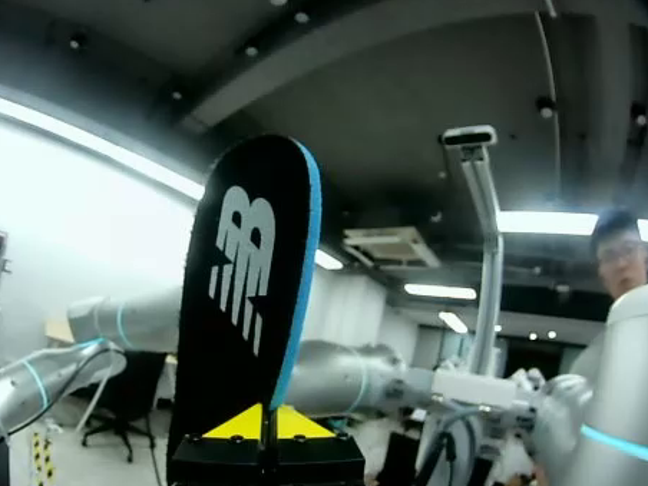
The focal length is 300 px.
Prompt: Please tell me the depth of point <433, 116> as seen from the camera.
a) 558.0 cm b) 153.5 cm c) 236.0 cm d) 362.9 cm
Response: c

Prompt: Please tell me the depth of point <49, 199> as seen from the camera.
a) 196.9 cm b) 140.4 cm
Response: a

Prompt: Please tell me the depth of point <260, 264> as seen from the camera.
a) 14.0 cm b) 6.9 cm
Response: a

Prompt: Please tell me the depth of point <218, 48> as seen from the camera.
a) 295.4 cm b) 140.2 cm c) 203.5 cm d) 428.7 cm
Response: c

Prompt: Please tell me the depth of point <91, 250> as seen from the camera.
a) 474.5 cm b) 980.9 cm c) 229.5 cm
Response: c

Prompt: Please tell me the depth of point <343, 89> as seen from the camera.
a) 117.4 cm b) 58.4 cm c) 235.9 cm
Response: c

